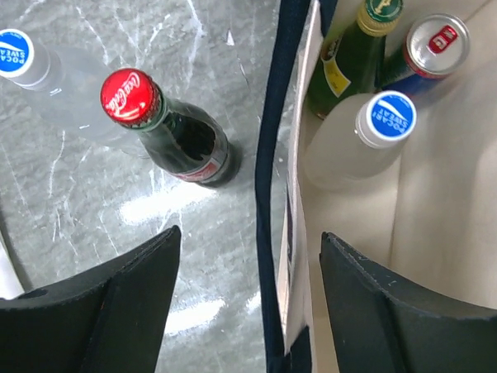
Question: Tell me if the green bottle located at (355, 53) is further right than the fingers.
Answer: Yes

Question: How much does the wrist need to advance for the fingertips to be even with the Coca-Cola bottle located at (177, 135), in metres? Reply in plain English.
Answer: The remaining forward travel before the fingers are even with the Coca-Cola bottle located at (177, 135) is 0.077 metres.

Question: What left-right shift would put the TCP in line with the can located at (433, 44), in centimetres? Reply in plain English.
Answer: The left/right displacement of the can located at (433, 44) relative to the tool tip is 14.2 centimetres to the right.

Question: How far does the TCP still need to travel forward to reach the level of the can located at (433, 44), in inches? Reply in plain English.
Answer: The approach depth from the fingertips to the can located at (433, 44) is about 7.2 inches.

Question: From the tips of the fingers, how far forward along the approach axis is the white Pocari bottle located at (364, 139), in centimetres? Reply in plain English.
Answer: The forward distance from the fingertips along the gripper's pointing direction to the white Pocari bottle located at (364, 139) is 6.8 centimetres.

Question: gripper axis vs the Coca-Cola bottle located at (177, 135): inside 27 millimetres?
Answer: No

